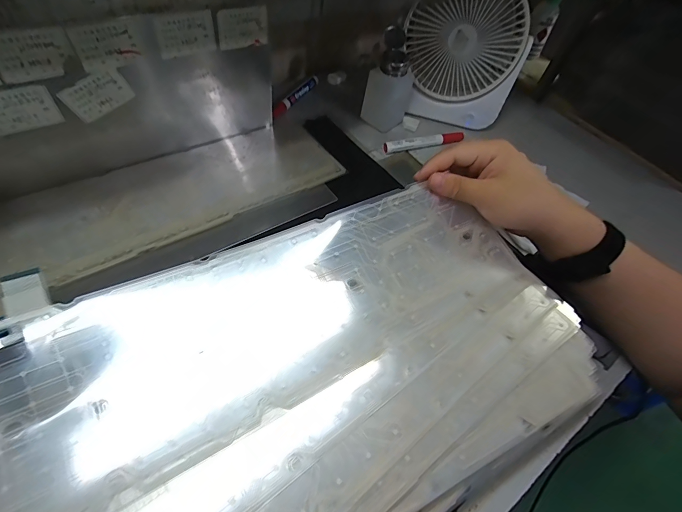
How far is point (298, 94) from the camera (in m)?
0.54
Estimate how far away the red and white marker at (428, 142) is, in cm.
52.5
